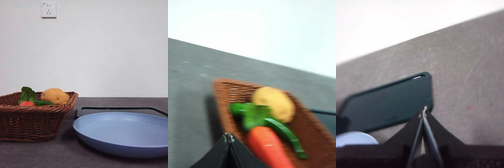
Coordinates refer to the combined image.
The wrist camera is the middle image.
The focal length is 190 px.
Question: Left of the end effector or right of it, where's the brown wicker basket at pixel (x=321, y=139)?
Answer: right

Question: the slim green pepper at pixel (x=285, y=135) less than 21 inches from the end effector fingertips
Answer: yep

Question: What move in the plane perpendicular to the gripper's axis makes the tool tip face the carrot at pixel (x=270, y=147) head-on, in inches? Round it.
Answer: Roughly 2 inches right and 3 inches down.

